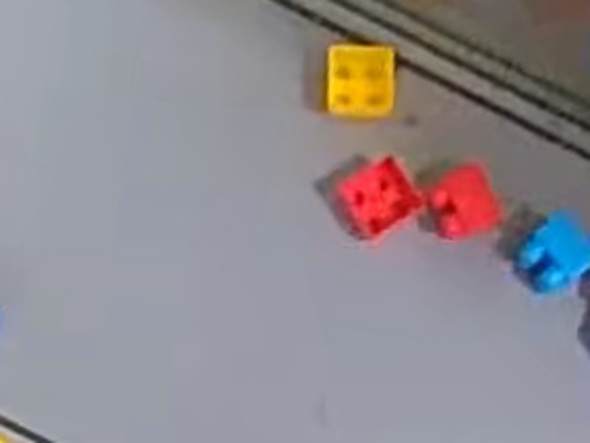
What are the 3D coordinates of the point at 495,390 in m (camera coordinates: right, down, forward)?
(0.063, 0.053, 0.467)

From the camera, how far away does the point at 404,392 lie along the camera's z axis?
0.466 meters

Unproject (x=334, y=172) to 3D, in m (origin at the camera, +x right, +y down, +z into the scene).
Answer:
(0.013, -0.015, 0.475)

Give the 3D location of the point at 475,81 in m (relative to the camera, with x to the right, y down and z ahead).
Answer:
(0.059, -0.046, 0.487)

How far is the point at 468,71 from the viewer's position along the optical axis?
19.17 inches

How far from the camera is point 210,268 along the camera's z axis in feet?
1.535

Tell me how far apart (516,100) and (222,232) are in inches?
4.16

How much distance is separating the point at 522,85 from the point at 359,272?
0.271 feet

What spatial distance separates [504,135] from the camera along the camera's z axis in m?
0.486

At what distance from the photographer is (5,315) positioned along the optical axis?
0.454 meters

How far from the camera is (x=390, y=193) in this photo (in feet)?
1.537

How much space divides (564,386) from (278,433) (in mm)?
90

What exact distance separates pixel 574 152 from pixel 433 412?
0.318ft

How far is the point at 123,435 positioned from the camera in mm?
455

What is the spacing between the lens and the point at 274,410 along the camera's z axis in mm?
464

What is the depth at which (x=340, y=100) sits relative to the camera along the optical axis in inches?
18.66

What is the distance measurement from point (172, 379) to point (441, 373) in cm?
8.4

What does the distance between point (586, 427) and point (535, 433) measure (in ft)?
0.053
